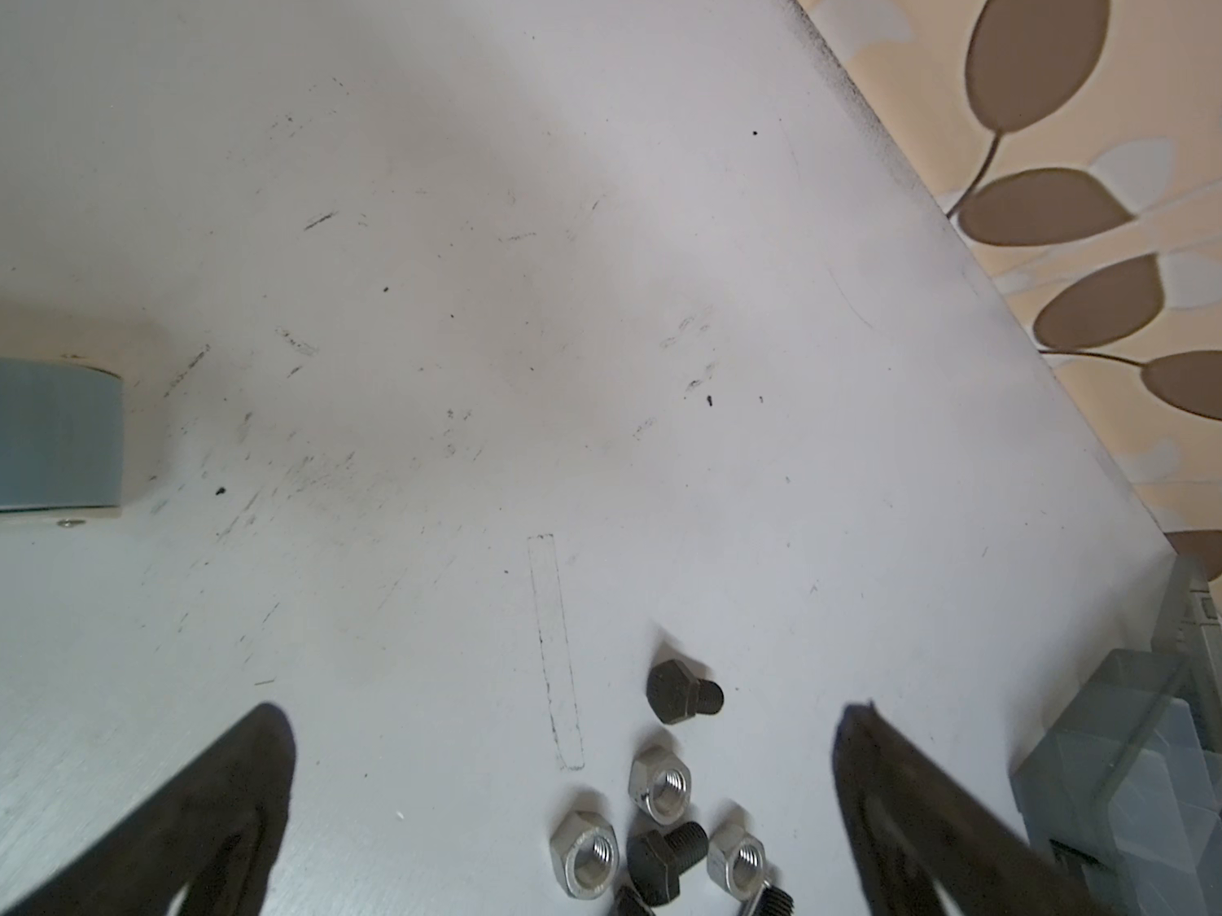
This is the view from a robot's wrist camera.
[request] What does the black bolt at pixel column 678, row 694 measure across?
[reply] 30 millimeters.
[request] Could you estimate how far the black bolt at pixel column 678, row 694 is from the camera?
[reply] 232 millimeters.
